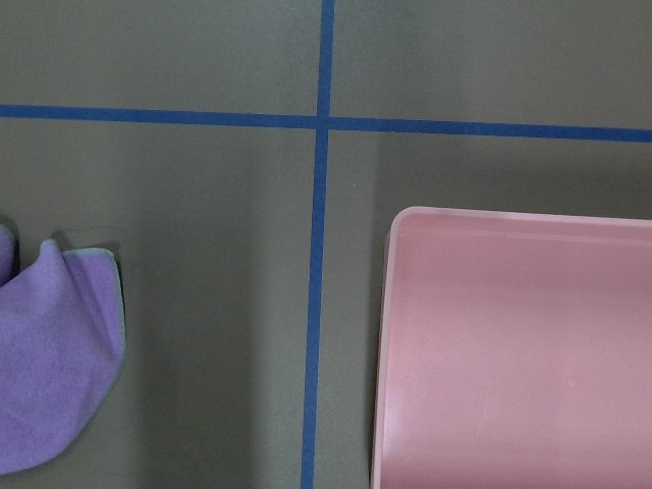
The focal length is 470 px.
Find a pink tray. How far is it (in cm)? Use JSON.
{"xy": [514, 367], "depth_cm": 37.0}
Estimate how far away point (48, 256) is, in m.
0.353
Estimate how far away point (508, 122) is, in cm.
37.1
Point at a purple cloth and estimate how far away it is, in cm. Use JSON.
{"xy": [62, 320], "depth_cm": 33.4}
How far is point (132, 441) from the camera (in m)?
0.376
